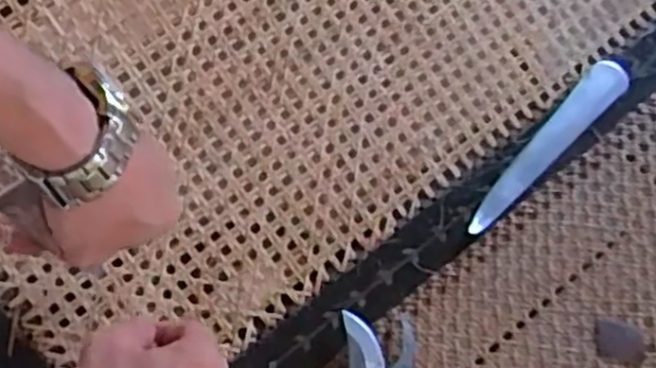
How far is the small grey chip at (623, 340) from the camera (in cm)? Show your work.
Edges: (594, 343), (646, 343)
True size across the line of sight ~ 3.4 cm
Apparent size = 646 - 594 = 52 px
Focal length ~ 760 px
Depth = focal length * true size / apparent size = 760 * 3.4 / 52 = 49.7 cm
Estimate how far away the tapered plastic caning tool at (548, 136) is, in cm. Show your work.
Edges: (626, 70), (467, 231)
True size across the line of sight ~ 16.7 cm
Apparent size = sqrt((626 - 467)**2 + (231 - 70)**2) = 226 px
Depth = focal length * true size / apparent size = 760 * 16.7 / 226 = 56.2 cm
